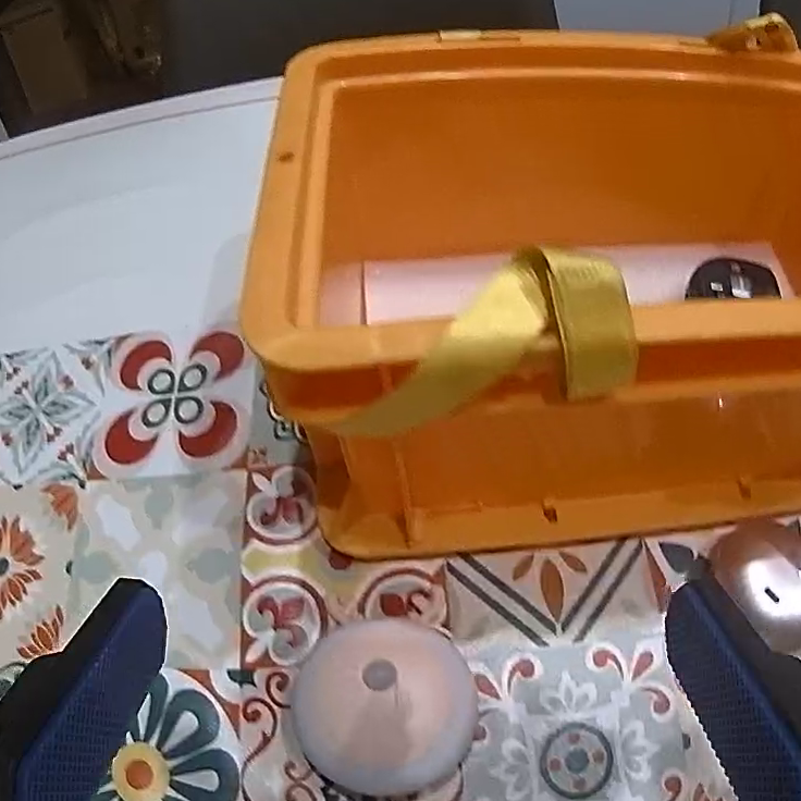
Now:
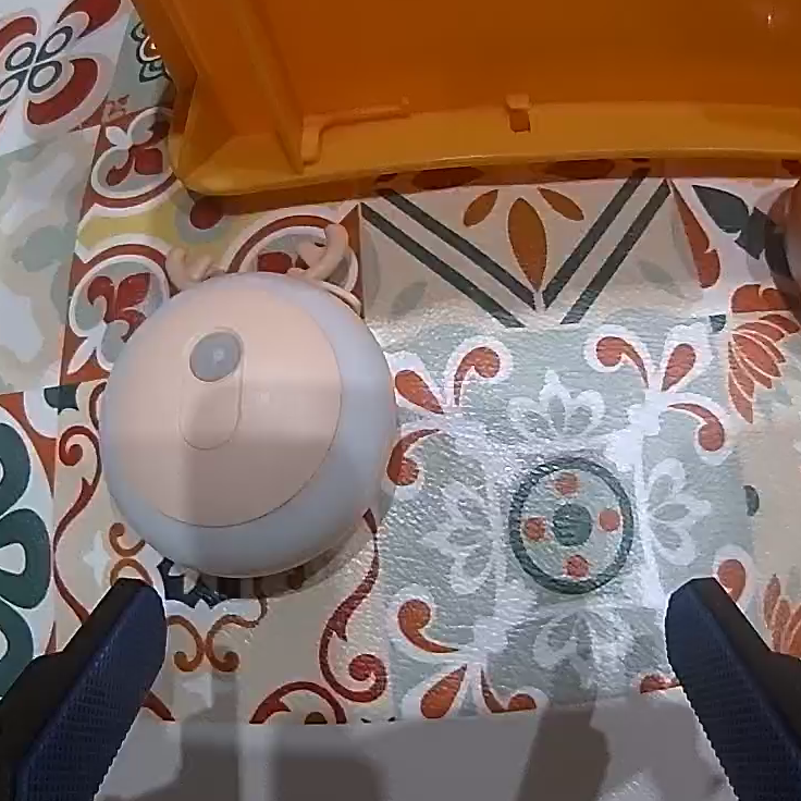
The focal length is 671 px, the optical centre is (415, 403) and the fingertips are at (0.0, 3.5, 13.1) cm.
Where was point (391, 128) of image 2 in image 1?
[470, 519]
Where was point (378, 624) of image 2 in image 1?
out of view
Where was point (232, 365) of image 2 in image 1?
[390, 681]
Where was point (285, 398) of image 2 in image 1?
[421, 701]
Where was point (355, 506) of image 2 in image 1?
[456, 756]
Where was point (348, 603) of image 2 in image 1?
out of view
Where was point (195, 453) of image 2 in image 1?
[366, 730]
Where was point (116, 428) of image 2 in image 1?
[305, 711]
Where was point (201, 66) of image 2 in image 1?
[355, 477]
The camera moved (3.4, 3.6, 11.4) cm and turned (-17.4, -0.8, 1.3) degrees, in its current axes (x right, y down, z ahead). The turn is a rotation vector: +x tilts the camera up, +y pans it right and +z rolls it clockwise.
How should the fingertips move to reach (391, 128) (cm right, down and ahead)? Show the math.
Match in image 1: (470, 519)
Lens distortion: too large to triangulate
Estimated depth ≈ 17.2 cm
Right of the camera ≈ -0.7 cm
Down from the camera ≈ -7.5 cm
From the fingertips = (right, down, depth) − fingertips = (-0.7, -7.5, 17.2) − (0.0, 3.5, 13.1) = (-0.7, -11.0, 4.1) cm
Between the fingers? no
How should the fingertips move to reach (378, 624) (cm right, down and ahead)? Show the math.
Match in image 1: out of view, so can't triangulate
Estimated depth ≈ 15.2 cm
Right of the camera ≈ -0.9 cm
Down from the camera ≈ 5.2 cm
From the fingertips = (right, down, depth) − fingertips = (-0.9, 5.2, 15.2) − (0.0, 3.5, 13.1) = (-0.9, 1.7, 2.1) cm
Between the fingers? no
